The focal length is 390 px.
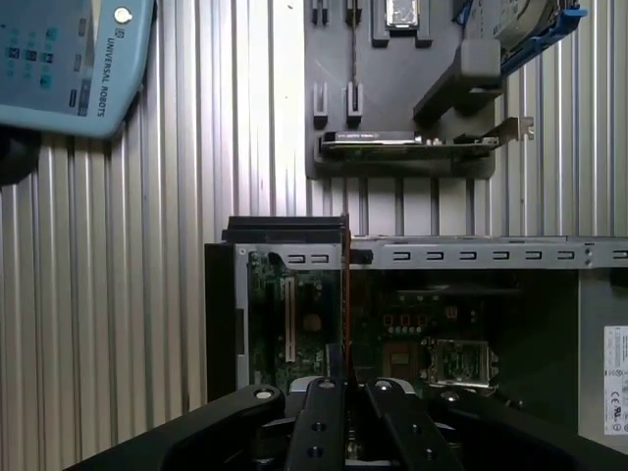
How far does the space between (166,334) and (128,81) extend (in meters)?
0.27

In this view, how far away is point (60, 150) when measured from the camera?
0.42 m

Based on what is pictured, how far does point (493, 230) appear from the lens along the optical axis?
42.7 centimetres

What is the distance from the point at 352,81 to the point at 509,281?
26.2 centimetres

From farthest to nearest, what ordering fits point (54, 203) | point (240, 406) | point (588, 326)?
point (54, 203) → point (588, 326) → point (240, 406)

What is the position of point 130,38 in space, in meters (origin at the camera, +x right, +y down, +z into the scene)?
(-0.185, -0.202, 0.385)

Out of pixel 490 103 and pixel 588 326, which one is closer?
pixel 588 326

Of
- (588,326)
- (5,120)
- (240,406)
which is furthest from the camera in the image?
(5,120)

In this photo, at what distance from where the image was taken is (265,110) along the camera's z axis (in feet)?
1.38

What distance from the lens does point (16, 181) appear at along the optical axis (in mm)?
418

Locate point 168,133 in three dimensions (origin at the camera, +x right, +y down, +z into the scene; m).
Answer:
(-0.159, -0.115, 0.419)

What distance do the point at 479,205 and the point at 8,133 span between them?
1.682 feet

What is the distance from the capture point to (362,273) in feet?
1.34

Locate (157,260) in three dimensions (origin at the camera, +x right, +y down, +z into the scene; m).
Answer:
(-0.171, 0.023, 0.422)

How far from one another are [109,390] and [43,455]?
0.347 ft

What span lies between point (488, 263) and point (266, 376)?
0.26 metres

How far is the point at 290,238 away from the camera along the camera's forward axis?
26.9 cm

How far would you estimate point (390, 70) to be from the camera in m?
0.42

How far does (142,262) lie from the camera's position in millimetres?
422

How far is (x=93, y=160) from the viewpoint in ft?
1.38

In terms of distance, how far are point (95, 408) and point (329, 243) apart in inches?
14.01

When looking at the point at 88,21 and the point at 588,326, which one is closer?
the point at 588,326

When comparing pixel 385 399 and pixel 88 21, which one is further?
pixel 88 21
